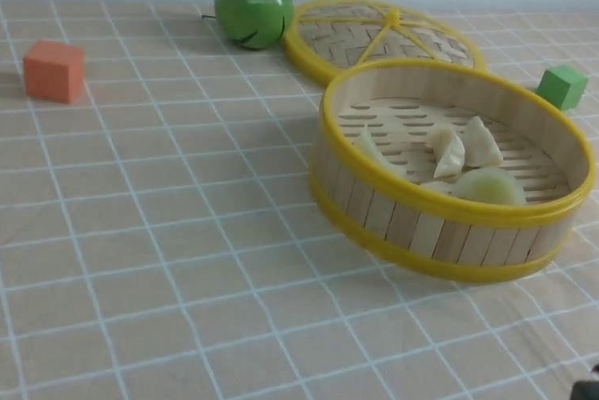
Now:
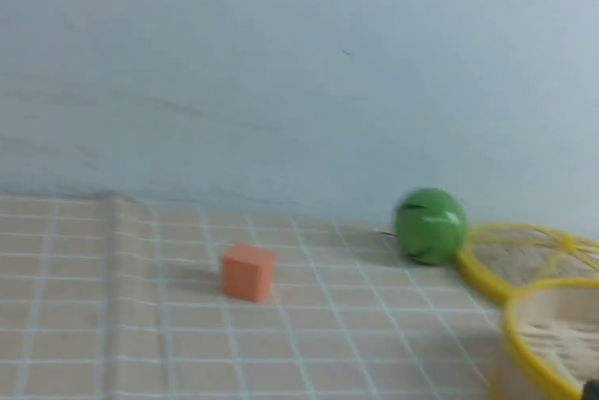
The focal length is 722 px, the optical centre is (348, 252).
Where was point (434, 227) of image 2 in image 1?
[258, 10]
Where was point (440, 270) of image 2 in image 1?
[267, 54]
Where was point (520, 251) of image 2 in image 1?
[347, 28]
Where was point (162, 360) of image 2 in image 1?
out of view
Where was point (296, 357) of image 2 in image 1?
[115, 158]
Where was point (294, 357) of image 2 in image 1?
[113, 159]
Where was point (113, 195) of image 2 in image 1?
out of view
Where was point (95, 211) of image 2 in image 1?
out of view
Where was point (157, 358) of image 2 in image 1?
out of view
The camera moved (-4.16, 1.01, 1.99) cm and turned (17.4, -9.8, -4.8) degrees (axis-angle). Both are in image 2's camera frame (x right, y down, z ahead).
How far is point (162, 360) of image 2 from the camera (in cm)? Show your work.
Same point in image 1: out of view, so can't triangulate
Depth by eye ≈ 51.5 cm
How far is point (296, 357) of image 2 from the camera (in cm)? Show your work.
Same point in image 1: (115, 158)
Lens distortion: small
With the camera's turn undone = (115, 158) rotated by (-17.4, 9.8, 4.8) degrees = (245, 365)
Disparity in x = 245 - 296 = -51 px
Pixels from centre = 245 - 348 = -103 px
Depth = (focal length * move right - pixels from centre * move ahead) / disparity = (722 * (-4.16) - (-103) * 1.99) / (-51) = (-3003.52 - (-204.97)) / (-51) = -2798.55 / (-51) = 54.9 cm
